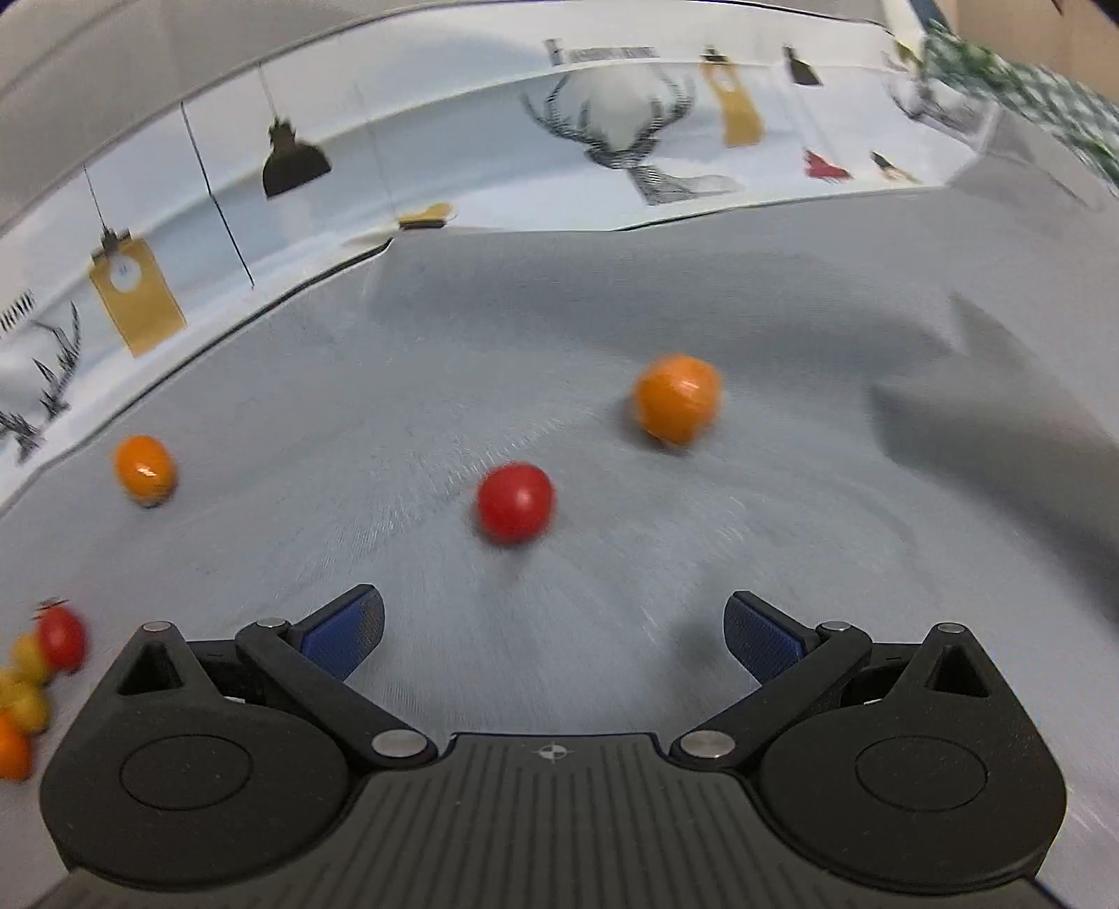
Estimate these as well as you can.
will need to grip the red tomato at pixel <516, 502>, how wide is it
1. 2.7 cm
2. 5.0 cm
1
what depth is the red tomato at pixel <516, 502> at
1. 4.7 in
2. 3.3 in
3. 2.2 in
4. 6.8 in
4
